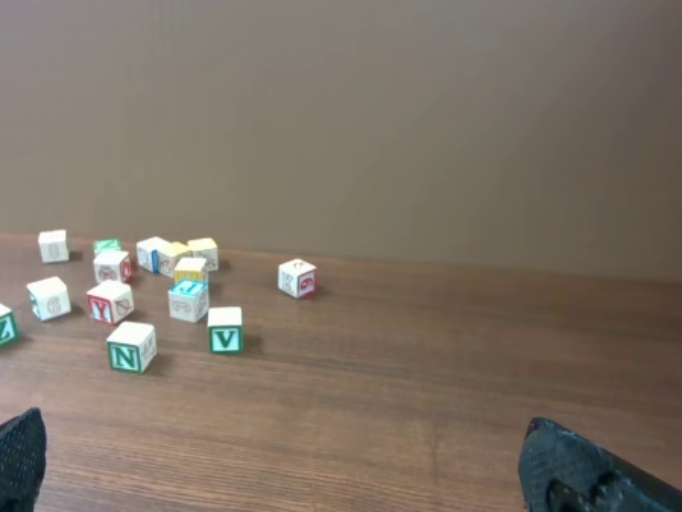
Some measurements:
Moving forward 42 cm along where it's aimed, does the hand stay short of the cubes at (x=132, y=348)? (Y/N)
N.

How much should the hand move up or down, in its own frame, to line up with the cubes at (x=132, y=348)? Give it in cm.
16.3 cm down.

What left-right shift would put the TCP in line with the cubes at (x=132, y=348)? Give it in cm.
12.6 cm to the left.

